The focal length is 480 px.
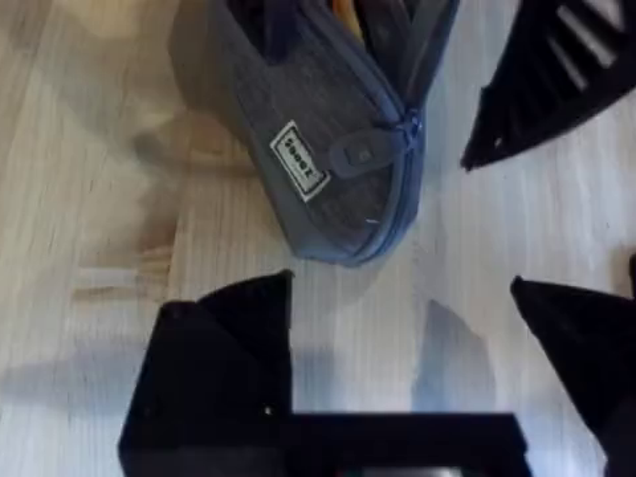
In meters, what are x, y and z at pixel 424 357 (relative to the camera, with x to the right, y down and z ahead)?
(0.060, 0.068, 0.277)

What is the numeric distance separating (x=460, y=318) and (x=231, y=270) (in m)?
0.14

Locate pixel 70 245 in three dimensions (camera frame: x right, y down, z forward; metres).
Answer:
(-0.130, 0.004, 0.248)

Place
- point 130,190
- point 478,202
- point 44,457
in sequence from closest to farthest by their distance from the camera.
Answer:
1. point 44,457
2. point 130,190
3. point 478,202

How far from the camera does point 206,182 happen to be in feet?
0.90

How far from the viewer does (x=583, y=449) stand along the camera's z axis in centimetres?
28.5

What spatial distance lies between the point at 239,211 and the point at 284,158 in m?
0.04

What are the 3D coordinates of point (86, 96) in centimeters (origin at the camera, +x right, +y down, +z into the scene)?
(-13.1, -8.1, 27.0)

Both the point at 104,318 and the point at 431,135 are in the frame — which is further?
the point at 431,135

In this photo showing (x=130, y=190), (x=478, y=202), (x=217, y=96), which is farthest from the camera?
(x=478, y=202)

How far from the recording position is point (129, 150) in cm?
26.7

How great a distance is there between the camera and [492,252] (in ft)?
1.00

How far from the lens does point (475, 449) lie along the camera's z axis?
0.10 metres

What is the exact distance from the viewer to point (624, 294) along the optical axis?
31.8cm

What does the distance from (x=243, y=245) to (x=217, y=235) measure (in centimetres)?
1.5

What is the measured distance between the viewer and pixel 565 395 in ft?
0.95

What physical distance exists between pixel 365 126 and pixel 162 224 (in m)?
0.12

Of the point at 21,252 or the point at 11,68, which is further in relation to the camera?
the point at 11,68

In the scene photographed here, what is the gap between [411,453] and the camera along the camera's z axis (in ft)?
0.33

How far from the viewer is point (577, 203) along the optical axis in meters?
0.33

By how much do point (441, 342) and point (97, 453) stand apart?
0.19 m

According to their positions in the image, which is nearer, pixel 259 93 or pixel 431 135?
pixel 259 93

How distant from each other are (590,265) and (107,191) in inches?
11.75
